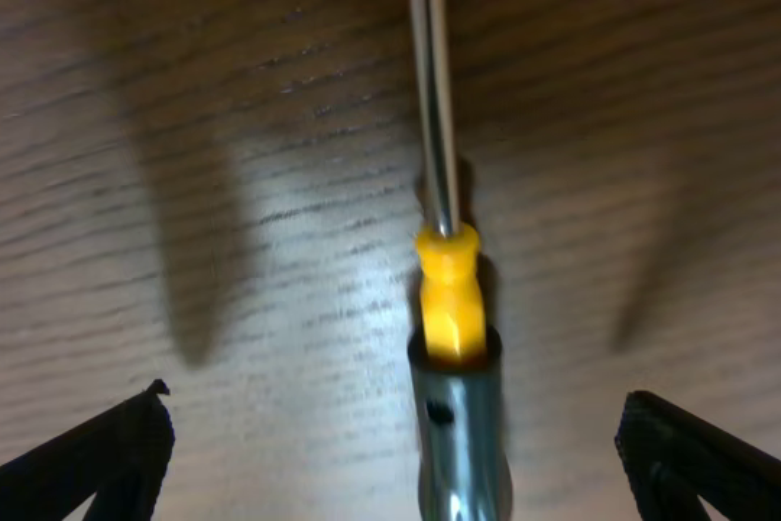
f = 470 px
Say whether the arm needs to shift left or right to align with the screwdriver at x=454, y=345. -> right
Need the vertical delta between the gripper's pointing axis and the screwdriver at x=454, y=345 in gripper coordinates. -> up: 2 centimetres
